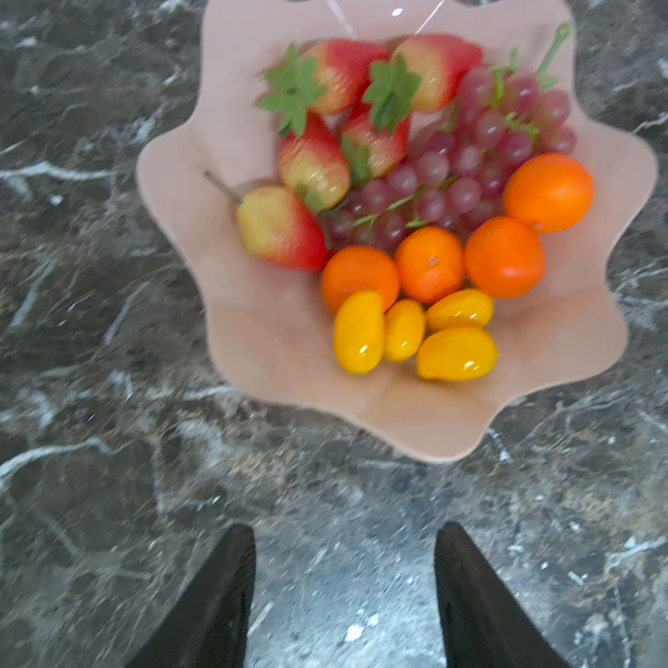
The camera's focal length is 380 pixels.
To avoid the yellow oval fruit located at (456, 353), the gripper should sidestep left.
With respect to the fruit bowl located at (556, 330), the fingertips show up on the left side of the frame.
